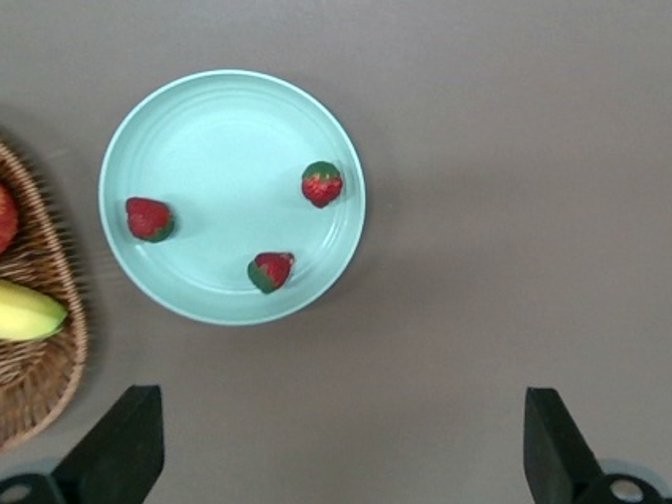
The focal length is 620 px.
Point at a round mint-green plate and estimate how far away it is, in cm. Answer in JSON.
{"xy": [218, 146], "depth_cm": 47.7}
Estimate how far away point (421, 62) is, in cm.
48.3
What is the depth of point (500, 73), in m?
0.489
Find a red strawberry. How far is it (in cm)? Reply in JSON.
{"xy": [321, 179], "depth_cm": 45.8}
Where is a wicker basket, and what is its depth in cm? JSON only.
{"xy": [19, 384], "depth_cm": 48.6}
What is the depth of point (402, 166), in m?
0.496
